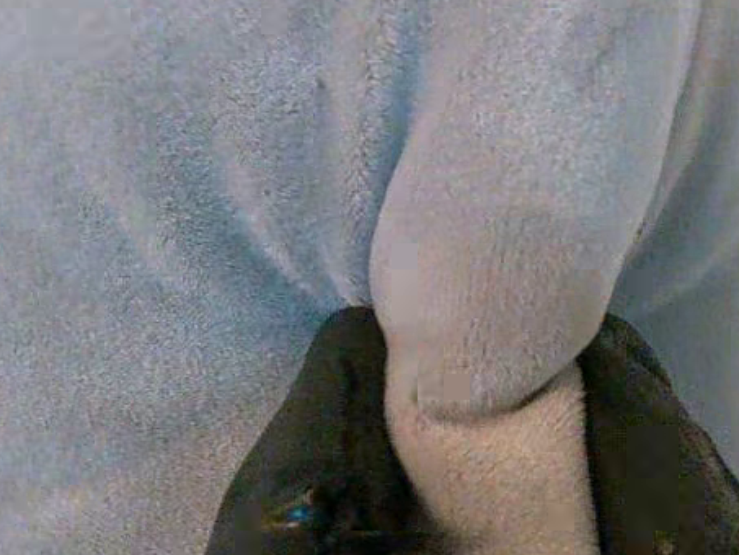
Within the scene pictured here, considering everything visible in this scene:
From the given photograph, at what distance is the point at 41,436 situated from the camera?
0.329 feet

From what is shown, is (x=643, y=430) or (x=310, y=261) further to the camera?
(x=310, y=261)

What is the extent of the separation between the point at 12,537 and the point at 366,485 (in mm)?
66

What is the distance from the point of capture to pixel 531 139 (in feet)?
0.209

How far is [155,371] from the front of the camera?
9.8cm

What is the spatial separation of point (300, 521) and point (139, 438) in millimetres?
45

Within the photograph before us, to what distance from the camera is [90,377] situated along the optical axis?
9.9 cm

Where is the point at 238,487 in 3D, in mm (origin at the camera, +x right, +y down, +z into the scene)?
(-13, 21, 68)

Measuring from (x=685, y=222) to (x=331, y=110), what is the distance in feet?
0.220

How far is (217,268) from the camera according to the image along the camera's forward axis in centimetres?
9.4

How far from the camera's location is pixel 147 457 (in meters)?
0.099

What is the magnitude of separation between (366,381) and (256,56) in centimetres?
4.0

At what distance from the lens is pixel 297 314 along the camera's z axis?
0.311 ft

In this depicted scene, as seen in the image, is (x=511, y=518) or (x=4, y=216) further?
(x=4, y=216)

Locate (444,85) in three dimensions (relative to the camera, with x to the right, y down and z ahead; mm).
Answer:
(8, -19, 68)

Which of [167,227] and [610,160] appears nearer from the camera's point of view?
[610,160]

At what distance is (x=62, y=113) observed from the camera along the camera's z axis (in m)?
0.089

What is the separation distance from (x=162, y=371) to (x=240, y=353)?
11 mm

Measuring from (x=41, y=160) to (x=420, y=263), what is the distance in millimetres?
55

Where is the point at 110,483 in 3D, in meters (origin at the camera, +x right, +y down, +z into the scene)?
(-0.038, 0.030, 0.100)

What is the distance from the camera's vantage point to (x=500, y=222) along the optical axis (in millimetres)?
65
